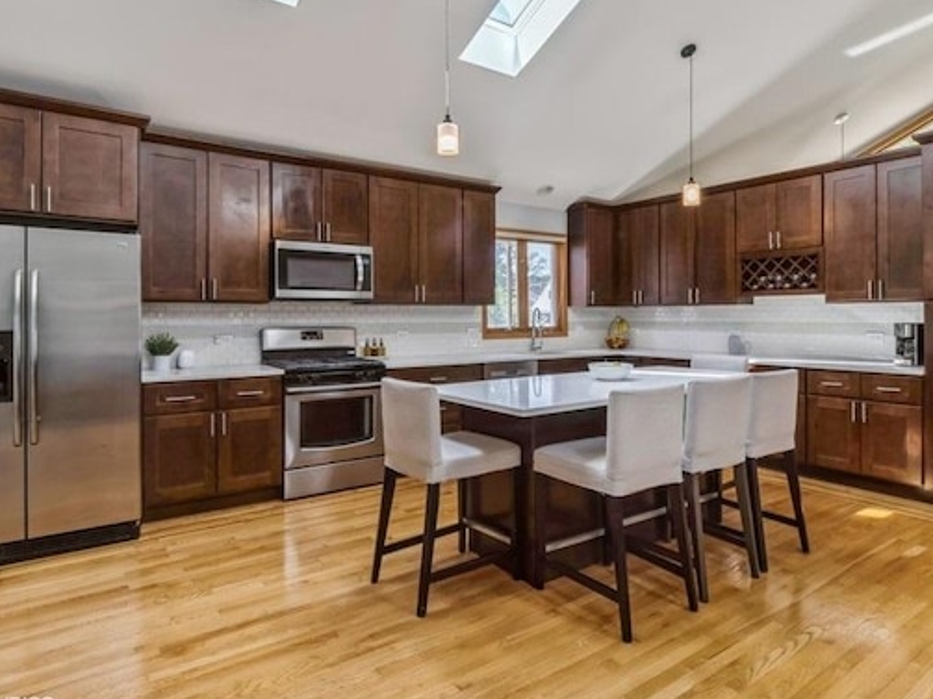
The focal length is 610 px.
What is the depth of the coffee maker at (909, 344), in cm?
444.5
